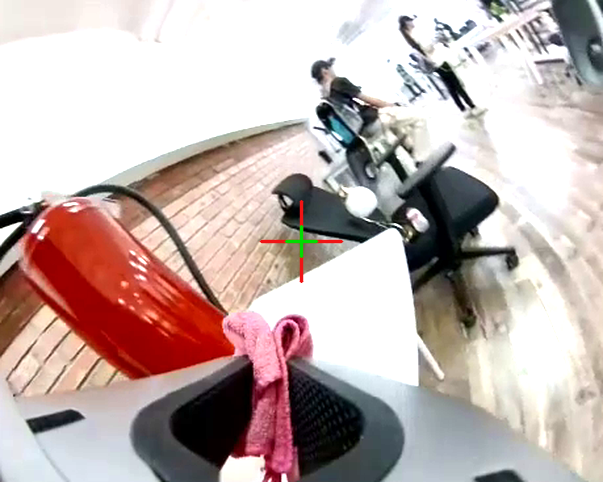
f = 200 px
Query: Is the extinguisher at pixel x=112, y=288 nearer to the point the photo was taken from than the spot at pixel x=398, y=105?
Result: Yes
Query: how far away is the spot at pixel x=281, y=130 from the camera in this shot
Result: 2084 millimeters
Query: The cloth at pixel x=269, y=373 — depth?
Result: 88 millimeters
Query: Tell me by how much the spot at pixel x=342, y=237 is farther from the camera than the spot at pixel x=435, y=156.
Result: 319 millimeters
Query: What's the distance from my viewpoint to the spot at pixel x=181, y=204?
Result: 775 millimeters
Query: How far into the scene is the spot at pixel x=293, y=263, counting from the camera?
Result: 1094 millimeters
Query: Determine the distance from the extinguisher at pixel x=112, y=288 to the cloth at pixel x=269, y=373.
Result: 151 millimeters
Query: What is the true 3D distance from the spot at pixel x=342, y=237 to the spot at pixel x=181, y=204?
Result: 723 millimeters
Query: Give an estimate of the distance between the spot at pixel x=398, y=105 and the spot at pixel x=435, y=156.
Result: 1475 millimeters
